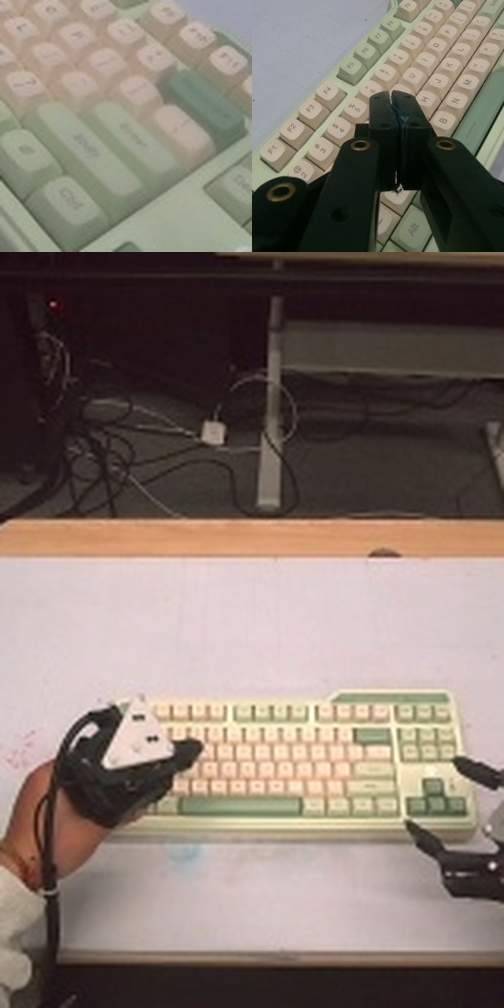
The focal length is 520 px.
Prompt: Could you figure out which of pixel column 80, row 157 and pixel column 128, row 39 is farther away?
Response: pixel column 128, row 39

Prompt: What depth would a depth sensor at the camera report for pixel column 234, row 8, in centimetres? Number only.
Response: 34.7

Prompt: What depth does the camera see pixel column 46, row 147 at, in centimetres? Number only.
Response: 18.2

